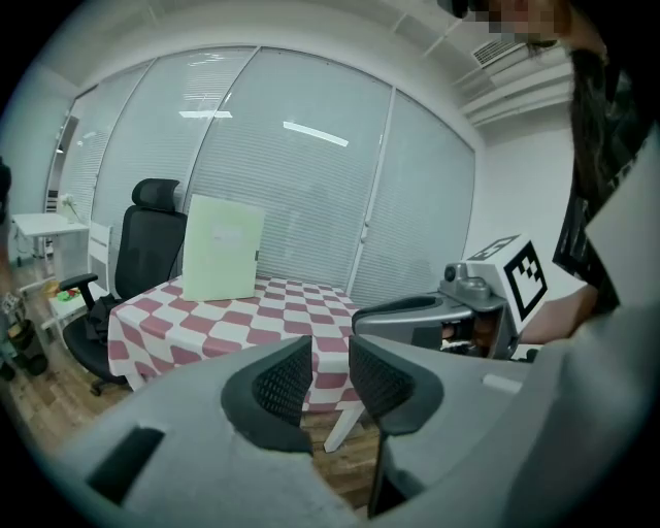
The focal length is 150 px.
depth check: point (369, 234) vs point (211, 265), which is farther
point (369, 234)
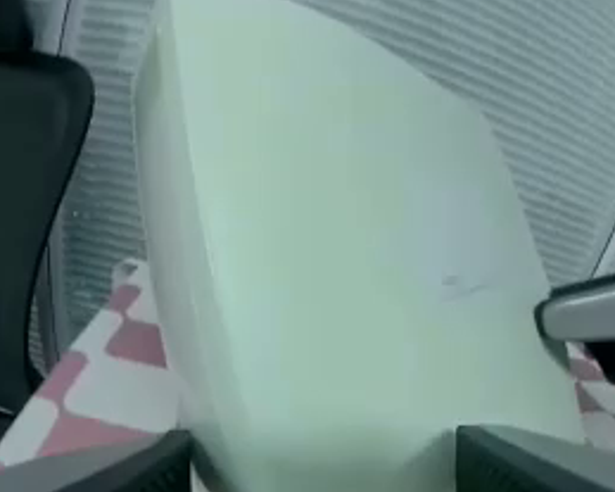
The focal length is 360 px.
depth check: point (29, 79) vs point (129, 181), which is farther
point (129, 181)
